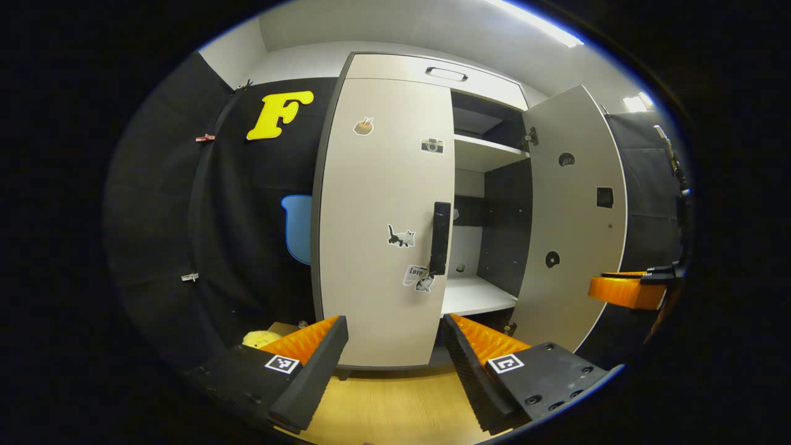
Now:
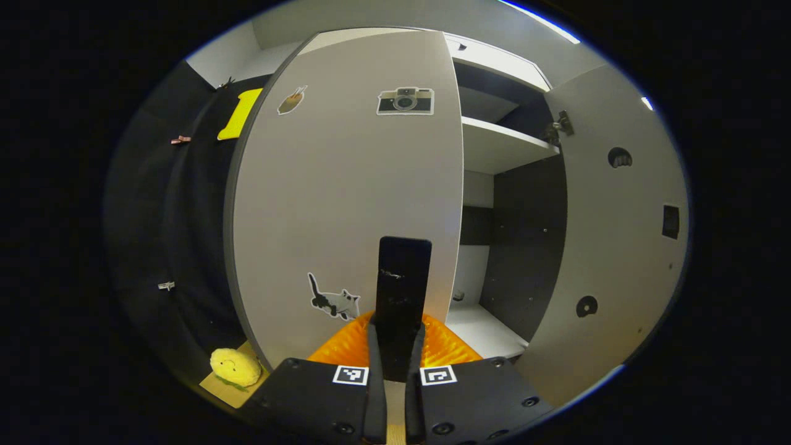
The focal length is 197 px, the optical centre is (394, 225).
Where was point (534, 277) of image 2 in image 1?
[515, 245]
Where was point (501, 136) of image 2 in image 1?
[488, 148]
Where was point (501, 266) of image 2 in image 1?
[491, 240]
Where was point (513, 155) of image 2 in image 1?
[497, 159]
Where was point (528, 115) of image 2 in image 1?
[508, 128]
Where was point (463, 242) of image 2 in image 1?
[462, 224]
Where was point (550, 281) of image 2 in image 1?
[525, 245]
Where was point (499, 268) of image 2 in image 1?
[490, 242]
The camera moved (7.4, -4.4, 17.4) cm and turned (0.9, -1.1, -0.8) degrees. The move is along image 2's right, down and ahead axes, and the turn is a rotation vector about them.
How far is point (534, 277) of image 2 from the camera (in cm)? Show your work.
Same point in image 1: (515, 245)
Lens distortion: too large to triangulate
Estimated depth ≈ 31.7 cm
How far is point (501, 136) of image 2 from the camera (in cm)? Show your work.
Same point in image 1: (488, 148)
Lens distortion: too large to triangulate
Estimated depth ≈ 25.7 cm
